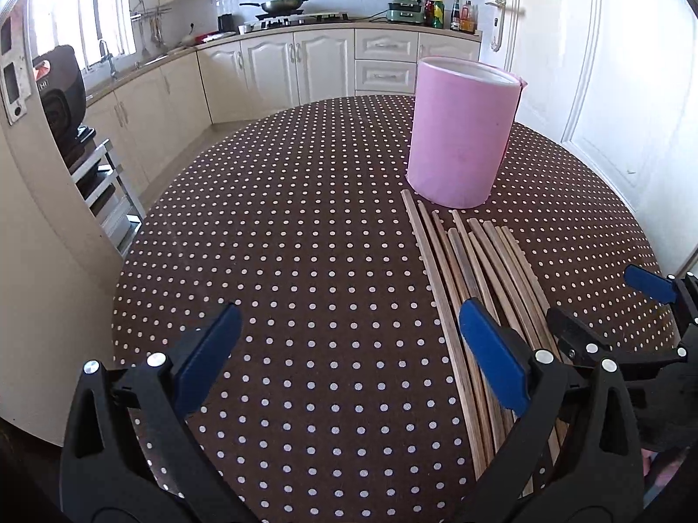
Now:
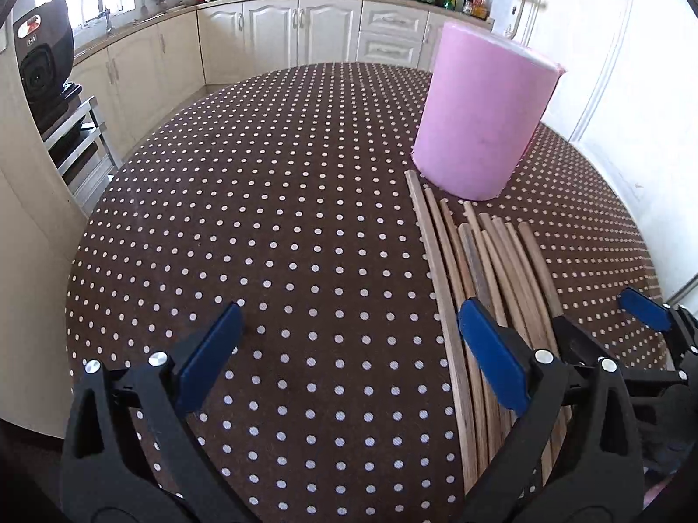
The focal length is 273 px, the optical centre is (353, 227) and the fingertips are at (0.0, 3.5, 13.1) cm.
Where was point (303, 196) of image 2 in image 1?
[317, 219]
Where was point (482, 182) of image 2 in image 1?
[465, 192]
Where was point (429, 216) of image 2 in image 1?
[423, 228]
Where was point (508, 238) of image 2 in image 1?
[498, 239]
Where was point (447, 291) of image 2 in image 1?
[444, 296]
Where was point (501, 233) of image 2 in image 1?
[490, 235]
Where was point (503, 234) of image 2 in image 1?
[492, 235]
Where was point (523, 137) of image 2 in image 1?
[496, 149]
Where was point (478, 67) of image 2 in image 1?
[445, 96]
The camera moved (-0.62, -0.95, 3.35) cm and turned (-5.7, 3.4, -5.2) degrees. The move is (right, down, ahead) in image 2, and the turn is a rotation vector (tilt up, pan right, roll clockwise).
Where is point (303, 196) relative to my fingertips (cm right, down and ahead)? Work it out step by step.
Same point in image 1: (317, 219)
Lens distortion: small
Corrected for the turn = (317, 219) rotated by (5.7, -3.4, 5.2) degrees = (302, 187)
Disparity in y = 187 − 196 = -9 px, too small to triangulate
Depth ≈ 16.0 cm
Right of the camera = (x − centre x) × depth / focal length = (303 − 353) × 16.0 / 273 = -2.9 cm
Down from the camera = (y − centre y) × depth / focal length = (196 − 227) × 16.0 / 273 = -1.8 cm
From the fingertips = (right, down, depth) − fingertips = (-2.9, -1.8, 16.0) − (0.0, 3.5, 13.1) = (-2.9, -5.3, 2.9) cm
Is that point where the fingertips would close? no
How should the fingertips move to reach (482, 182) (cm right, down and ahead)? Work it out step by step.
Same point in image 1: (465, 192)
Lens distortion: too large to triangulate
Depth ≈ 16.5 cm
Right of the camera ≈ 8.6 cm
Down from the camera ≈ -3.0 cm
From the fingertips = (right, down, depth) − fingertips = (8.6, -3.0, 16.5) − (0.0, 3.5, 13.1) = (8.6, -6.5, 3.4) cm
Is that point where the fingertips would close? no
